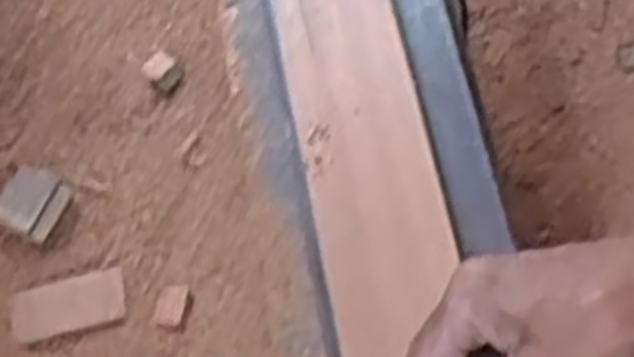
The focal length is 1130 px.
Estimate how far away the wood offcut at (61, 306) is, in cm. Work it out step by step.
Endpoints: (10, 320), (125, 293)
Real span ≈ 10.9 cm
Span in pixels = √((125 − 10)² + (320 − 293)²) = 118 px
Depth = focal length × real span / span in pixels = 1130 × 10.9 / 118 = 104.4 cm
